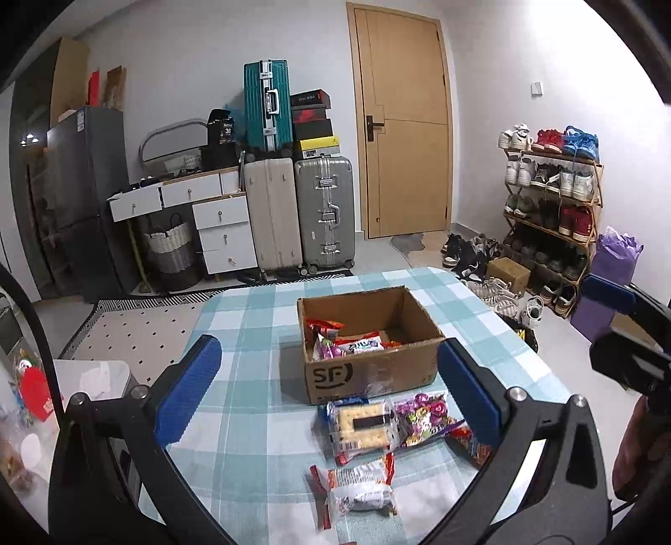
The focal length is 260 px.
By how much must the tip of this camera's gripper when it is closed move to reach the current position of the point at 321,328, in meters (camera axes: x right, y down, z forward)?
(-0.017, 0.096, 0.389)

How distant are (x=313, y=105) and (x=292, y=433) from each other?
2038mm

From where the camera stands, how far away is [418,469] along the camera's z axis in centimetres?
28.5

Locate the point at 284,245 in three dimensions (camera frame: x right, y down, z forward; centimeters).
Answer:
(-34.3, -14.6, 195.7)

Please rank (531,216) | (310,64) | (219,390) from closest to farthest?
(219,390), (531,216), (310,64)

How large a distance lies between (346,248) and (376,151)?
1.086 metres

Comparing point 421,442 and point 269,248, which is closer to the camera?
point 421,442

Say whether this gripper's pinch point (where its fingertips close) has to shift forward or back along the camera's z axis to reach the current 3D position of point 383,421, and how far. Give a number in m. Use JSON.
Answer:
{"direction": "forward", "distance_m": 0.214}

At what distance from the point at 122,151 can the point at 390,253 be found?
2.743 m

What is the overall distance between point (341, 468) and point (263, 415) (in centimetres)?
18.0

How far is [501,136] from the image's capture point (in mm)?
1526

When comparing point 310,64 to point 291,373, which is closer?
point 291,373

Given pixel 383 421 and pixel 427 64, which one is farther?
pixel 427 64

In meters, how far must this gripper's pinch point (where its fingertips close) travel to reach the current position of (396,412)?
0.332

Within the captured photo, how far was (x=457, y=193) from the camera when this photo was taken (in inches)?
111.07

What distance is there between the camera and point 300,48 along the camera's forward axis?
5.723 ft

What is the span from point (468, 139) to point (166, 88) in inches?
127.17

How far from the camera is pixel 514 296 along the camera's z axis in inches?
55.60

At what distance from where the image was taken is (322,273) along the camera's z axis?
2.097m

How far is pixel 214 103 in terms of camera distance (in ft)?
5.949

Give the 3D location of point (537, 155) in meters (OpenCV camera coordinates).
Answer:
(1.503, -0.786, 1.275)

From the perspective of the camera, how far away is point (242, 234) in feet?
6.126

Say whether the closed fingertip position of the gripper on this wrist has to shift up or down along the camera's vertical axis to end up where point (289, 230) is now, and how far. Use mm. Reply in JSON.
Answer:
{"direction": "up", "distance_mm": 288}

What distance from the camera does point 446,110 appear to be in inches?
91.38

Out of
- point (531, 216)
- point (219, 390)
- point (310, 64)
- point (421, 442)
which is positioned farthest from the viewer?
point (310, 64)

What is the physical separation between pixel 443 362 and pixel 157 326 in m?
2.035

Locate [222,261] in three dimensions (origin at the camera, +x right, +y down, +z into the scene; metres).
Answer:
(-0.843, -0.021, 1.926)
